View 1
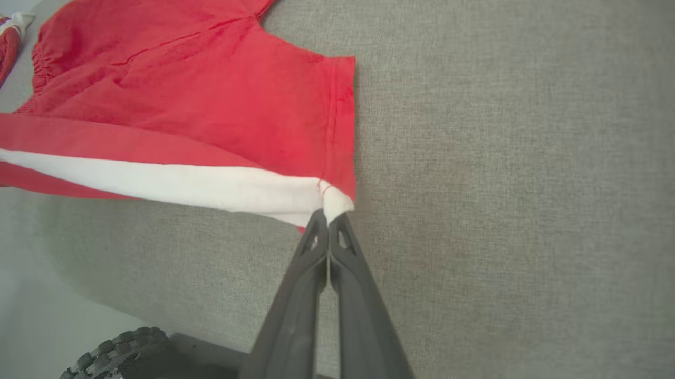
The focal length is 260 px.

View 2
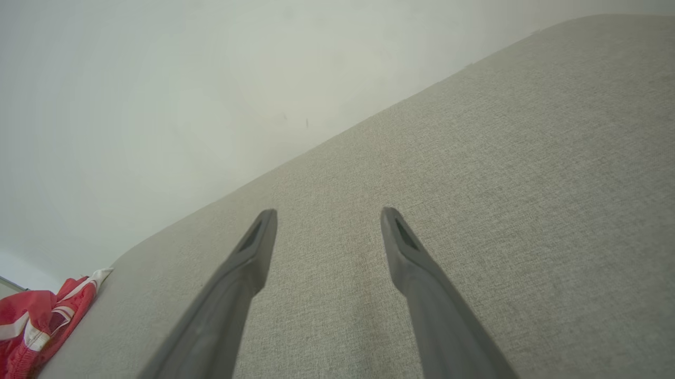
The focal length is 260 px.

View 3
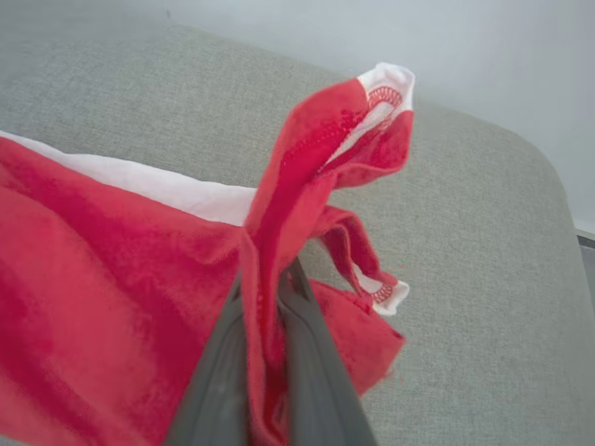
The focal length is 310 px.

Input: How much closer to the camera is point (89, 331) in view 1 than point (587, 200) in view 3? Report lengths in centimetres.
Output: 40.5cm
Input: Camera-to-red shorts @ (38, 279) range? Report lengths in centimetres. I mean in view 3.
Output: 15.1cm
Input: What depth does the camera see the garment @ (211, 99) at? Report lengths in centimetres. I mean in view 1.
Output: 21.6cm
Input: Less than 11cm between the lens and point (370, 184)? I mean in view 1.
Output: no
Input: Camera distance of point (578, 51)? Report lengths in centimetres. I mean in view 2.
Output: 27.4cm
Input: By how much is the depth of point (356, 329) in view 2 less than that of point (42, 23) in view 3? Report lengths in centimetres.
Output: 7.1cm
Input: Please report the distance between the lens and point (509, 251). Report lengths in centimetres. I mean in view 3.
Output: 29.0cm
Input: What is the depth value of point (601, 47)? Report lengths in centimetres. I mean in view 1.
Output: 15.7cm
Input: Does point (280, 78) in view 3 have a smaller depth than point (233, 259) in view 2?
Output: no
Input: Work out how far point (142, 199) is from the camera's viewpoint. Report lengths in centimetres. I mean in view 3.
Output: 18.8cm
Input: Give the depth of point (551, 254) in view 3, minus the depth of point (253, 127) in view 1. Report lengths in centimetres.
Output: 11.1cm
